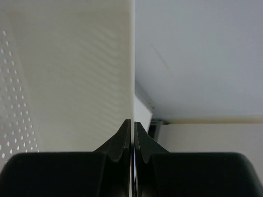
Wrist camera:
The image puts the white perforated bin at (65, 74) at a depth of 0.216 metres.
From the lens, point (75, 63) is about 0.211 metres away.
The distance from the camera to point (209, 14) comes out to 0.384 metres.
Point (48, 81) has a depth from the camera of 0.222 metres.
